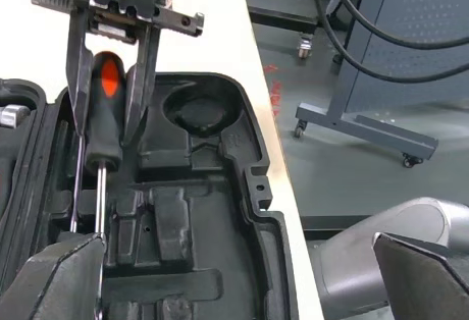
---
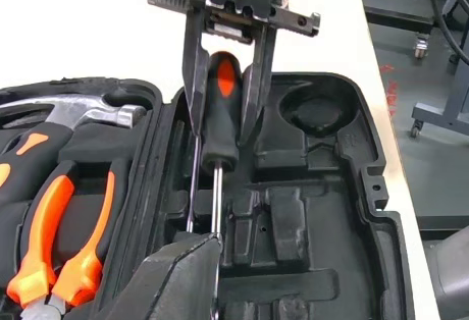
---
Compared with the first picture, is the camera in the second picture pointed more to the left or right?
left
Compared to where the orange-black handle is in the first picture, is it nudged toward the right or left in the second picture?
right
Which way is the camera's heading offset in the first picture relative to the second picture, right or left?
right
